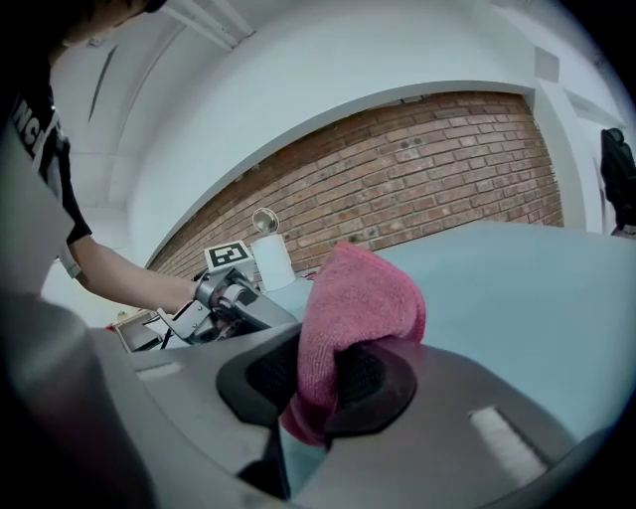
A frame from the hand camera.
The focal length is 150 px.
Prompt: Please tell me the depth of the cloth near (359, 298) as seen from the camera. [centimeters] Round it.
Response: 9

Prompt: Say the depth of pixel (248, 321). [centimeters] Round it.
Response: 15

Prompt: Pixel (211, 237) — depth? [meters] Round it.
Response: 1.01

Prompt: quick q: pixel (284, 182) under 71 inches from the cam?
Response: yes

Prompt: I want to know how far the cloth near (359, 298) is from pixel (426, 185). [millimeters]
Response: 734

